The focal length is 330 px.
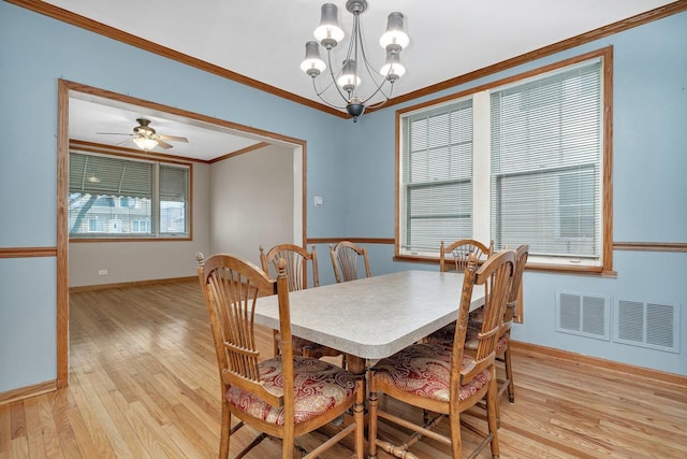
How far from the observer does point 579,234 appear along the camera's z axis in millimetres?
2713

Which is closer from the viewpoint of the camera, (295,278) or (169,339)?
(295,278)

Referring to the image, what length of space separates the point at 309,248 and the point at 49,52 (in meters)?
2.84

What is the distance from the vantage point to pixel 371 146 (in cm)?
413

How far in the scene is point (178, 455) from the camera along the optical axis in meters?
1.60

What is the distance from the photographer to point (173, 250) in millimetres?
6695

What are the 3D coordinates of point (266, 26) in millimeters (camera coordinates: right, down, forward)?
(-586, -1550, 2502)

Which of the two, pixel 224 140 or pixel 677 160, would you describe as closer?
pixel 677 160

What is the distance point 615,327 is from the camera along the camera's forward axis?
2498mm

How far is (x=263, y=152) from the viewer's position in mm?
5855

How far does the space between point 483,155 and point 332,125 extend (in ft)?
6.47

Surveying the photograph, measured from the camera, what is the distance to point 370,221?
4.17 meters

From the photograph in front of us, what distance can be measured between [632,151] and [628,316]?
123 centimetres

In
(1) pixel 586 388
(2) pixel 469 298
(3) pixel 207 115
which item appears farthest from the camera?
(3) pixel 207 115

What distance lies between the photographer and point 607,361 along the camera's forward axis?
8.28ft

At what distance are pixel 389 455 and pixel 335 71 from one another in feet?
10.1

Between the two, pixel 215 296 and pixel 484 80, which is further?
pixel 484 80

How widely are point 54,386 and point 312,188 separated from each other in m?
2.90

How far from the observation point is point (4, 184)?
2129mm

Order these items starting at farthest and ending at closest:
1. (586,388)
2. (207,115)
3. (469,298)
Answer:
1. (207,115)
2. (586,388)
3. (469,298)

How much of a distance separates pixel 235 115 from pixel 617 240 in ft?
11.5

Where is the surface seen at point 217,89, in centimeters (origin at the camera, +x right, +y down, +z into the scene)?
(-122, -135, 316)

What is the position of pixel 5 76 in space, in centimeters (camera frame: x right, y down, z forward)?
(-220, -99, 213)
